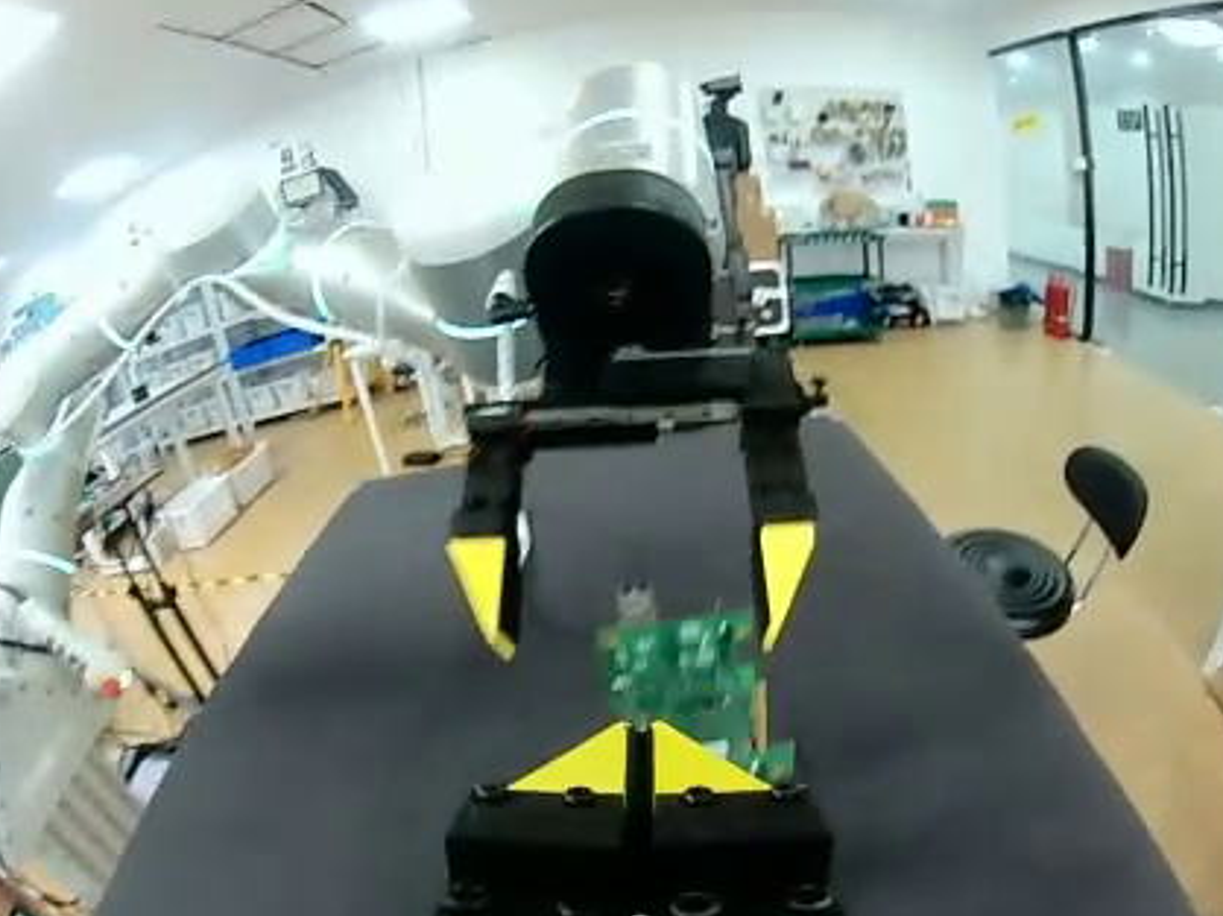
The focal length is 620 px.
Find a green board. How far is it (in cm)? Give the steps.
Location: (686, 674)
Opposite edges: (612, 712), (760, 695)
Size in pixels = sqrt((760 - 612)^2 + (712 - 695)^2) = 149 px
Real size: about 6.8 cm
Distance = focal length * real size / size in pixels = 620 * 6.8 / 149 = 28.3 cm
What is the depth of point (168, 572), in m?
2.281
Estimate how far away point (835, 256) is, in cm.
383.9
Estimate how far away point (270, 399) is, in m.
3.989
